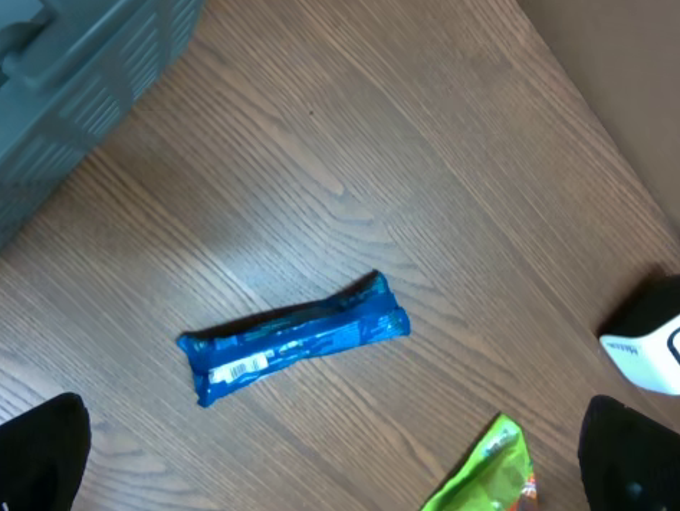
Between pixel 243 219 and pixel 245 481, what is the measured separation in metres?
0.24

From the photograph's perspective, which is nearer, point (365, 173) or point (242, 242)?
point (242, 242)

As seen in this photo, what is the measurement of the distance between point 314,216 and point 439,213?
0.12 metres

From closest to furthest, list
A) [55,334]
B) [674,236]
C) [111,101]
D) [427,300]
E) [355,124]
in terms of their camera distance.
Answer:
[111,101] → [55,334] → [355,124] → [427,300] → [674,236]

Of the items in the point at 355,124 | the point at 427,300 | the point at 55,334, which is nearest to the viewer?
the point at 55,334

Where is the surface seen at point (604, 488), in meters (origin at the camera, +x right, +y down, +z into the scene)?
(0.047, 0.042, 0.084)

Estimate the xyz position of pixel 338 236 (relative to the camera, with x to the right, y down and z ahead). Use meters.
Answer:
(-0.002, -0.017, 0.424)

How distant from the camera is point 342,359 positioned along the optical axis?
43.7 cm

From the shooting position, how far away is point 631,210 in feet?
1.72

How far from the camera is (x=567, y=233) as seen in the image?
500mm

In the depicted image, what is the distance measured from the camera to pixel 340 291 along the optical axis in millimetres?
430

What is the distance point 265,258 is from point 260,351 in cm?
8.1

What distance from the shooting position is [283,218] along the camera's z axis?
40.8 centimetres

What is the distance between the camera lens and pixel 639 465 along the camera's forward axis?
0.07 meters

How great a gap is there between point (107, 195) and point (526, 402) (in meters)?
0.46

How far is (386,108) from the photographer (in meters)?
0.43

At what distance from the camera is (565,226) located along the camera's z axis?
0.50 m

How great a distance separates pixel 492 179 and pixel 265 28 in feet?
0.84

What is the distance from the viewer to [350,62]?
413mm

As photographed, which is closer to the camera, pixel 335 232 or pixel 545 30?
pixel 335 232

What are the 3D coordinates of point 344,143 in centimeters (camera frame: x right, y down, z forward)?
(0.4, -10.0, 41.8)

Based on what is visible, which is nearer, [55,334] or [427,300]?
[55,334]

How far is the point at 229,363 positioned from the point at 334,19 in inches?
12.01
